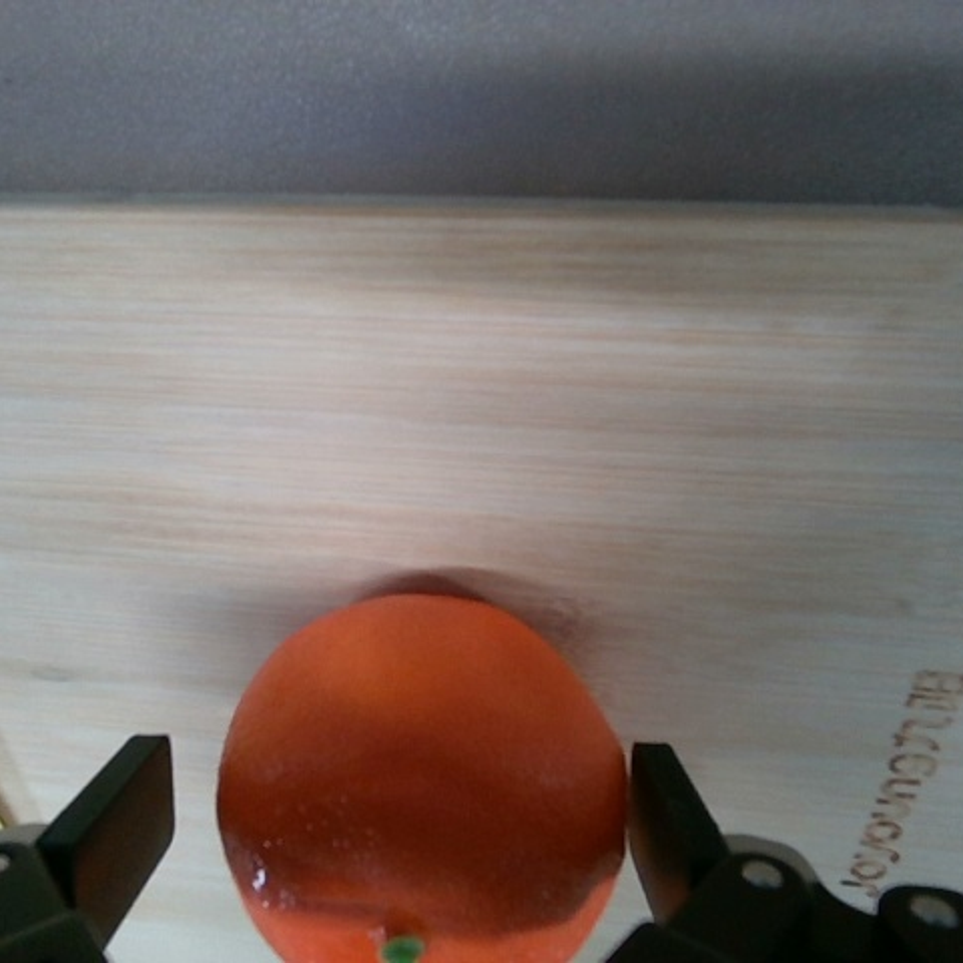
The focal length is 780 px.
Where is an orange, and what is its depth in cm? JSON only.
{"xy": [426, 783], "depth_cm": 12.0}
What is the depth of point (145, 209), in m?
0.13
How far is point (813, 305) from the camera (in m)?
0.12
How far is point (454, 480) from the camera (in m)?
0.15
